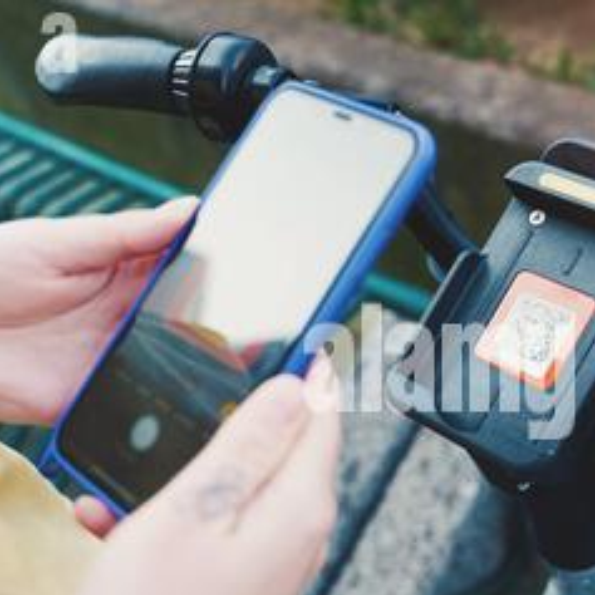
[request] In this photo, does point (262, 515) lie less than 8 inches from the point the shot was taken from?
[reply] Nope
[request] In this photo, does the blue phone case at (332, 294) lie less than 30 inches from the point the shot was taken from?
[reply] Yep
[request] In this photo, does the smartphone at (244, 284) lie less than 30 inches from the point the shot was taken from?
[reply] Yep
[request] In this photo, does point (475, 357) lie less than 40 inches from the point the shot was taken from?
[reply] Yep
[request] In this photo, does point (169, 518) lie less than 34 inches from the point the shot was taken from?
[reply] Yep
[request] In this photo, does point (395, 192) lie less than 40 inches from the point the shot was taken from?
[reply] Yep
